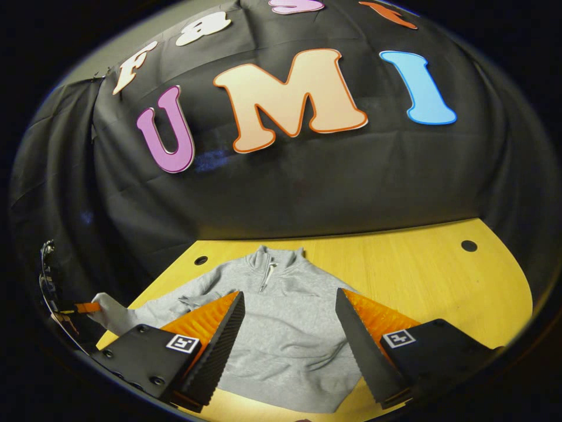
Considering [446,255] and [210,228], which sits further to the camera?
[210,228]

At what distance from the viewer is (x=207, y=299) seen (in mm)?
386

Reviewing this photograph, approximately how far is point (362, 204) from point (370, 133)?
22.8 centimetres

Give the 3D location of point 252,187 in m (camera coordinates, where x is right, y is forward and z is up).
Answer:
(-0.088, 0.572, 0.081)

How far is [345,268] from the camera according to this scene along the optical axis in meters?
0.426

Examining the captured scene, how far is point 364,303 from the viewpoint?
0.356 ft

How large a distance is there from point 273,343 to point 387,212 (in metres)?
0.473

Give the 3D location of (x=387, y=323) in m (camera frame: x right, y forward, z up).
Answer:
(0.063, 0.078, -0.075)

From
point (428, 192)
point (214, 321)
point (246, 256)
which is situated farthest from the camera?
point (246, 256)

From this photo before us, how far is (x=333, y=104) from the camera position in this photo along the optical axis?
403 mm

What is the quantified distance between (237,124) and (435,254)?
674 mm

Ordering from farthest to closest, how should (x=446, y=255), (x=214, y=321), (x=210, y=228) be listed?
1. (x=210, y=228)
2. (x=446, y=255)
3. (x=214, y=321)

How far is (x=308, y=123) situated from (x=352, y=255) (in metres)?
0.417

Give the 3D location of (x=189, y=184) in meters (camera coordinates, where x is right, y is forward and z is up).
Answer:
(-0.328, 0.610, 0.109)

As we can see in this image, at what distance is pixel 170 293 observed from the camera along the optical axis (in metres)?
0.458

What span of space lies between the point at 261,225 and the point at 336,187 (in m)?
0.285

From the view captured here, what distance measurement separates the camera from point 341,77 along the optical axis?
0.361 metres

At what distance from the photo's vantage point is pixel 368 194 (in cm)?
47.9

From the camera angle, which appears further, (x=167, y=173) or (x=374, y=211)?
(x=167, y=173)

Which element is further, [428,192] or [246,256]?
[246,256]

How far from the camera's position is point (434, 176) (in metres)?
0.387

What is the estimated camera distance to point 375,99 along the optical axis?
36.7 cm

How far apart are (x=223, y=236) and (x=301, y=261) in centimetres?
36.3
